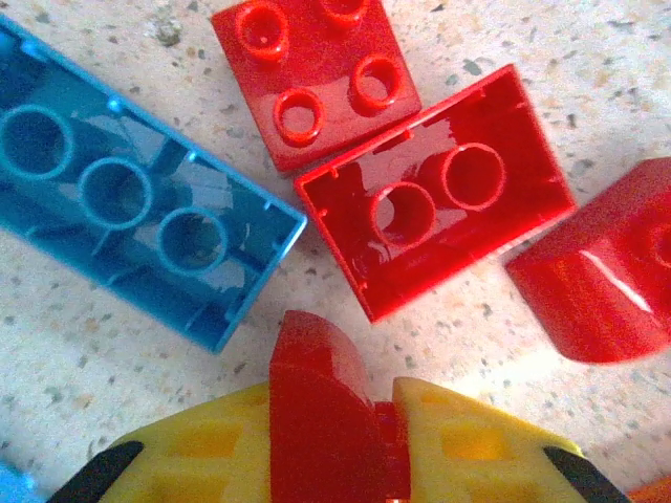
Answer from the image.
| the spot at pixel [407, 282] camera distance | 82 mm |
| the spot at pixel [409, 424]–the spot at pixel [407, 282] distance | 27 mm |
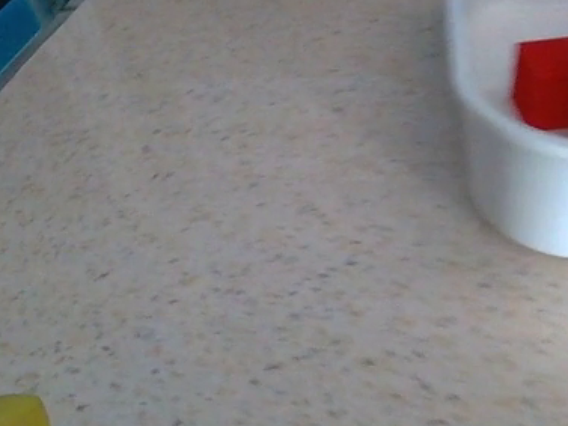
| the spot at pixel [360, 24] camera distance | 389 mm |
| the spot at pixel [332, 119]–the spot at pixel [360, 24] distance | 110 mm |
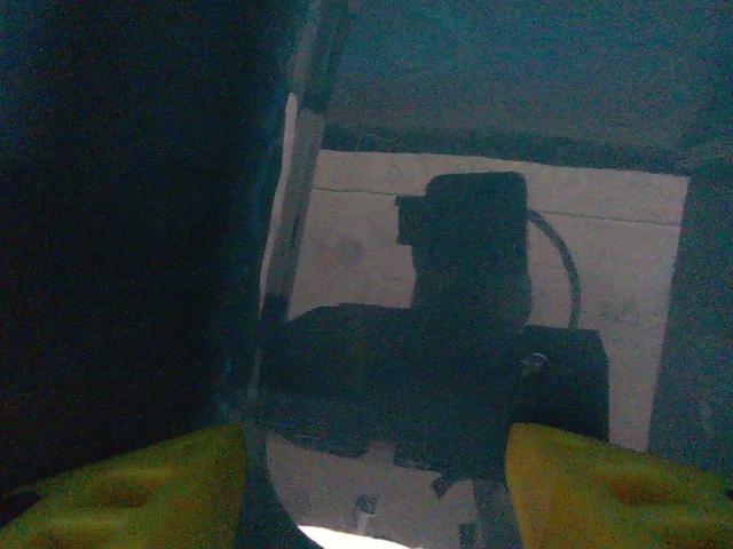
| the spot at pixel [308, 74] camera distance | 98 mm |
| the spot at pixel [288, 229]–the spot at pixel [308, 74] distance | 34 mm |
